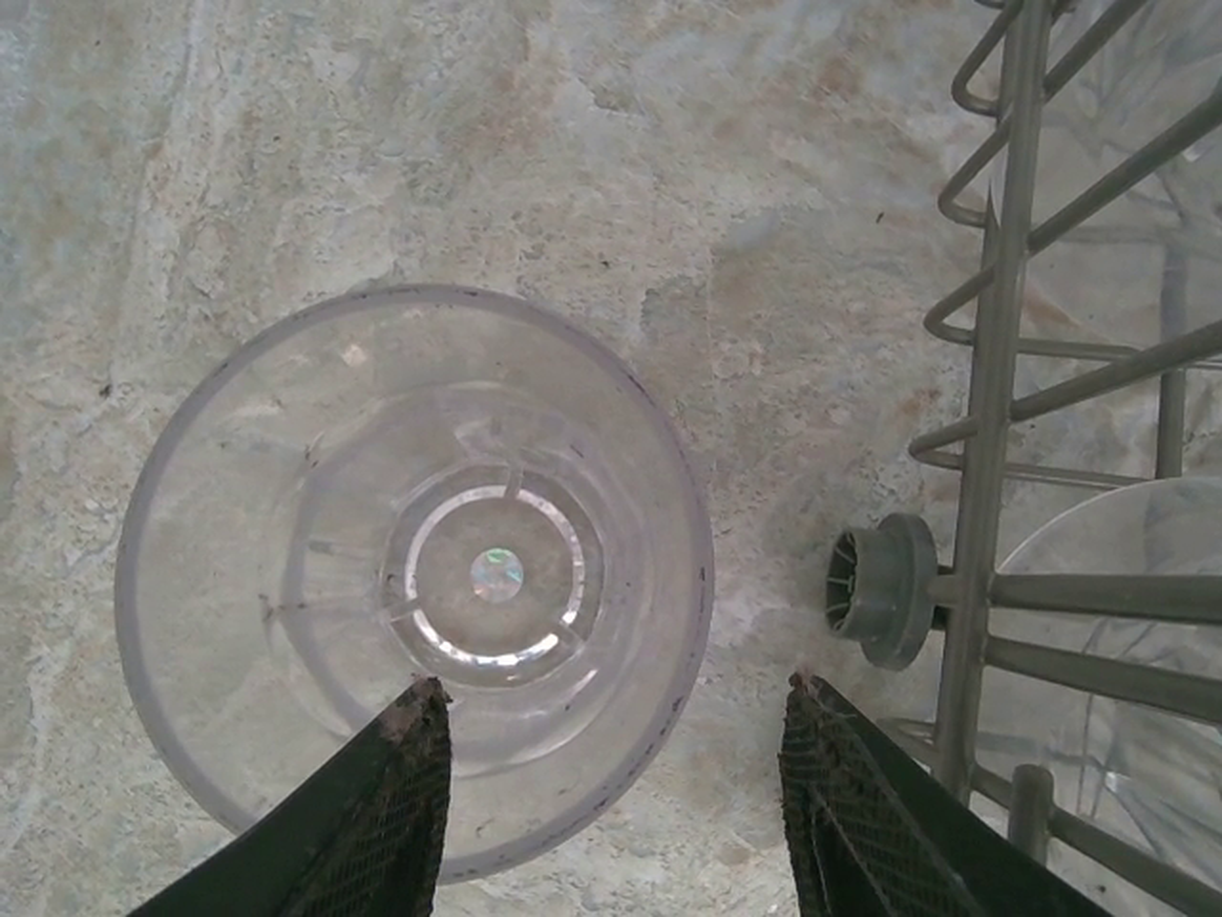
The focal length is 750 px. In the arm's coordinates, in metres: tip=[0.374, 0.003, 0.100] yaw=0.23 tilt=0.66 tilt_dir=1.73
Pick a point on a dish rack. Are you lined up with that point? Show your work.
Dish rack: at (993, 383)
Going straight down, the gripper lands at: (598, 656)
Gap right in the image ≈ 0.065 m
Gap up in the image ≈ 0.050 m
Image right, in the arm's axes = (cos(yaw), sin(yaw)) = (cos(0.23), sin(0.23)) = (0.974, 0.228)
Image up, in the arm's axes = (-sin(yaw), cos(yaw)) = (-0.228, 0.974)
Move = gap right · image right + gap up · image up = 0.065 · (0.974, 0.228) + 0.050 · (-0.228, 0.974) = (0.052, 0.064) m
Target = tip + move = (0.374, 0.003) + (0.052, 0.064) = (0.426, 0.067) m
Distance to move = √(0.052² + 0.064²) = 0.082 m
Lined up (within 0.02 m)? 0.082 ≥ 0.02, so no
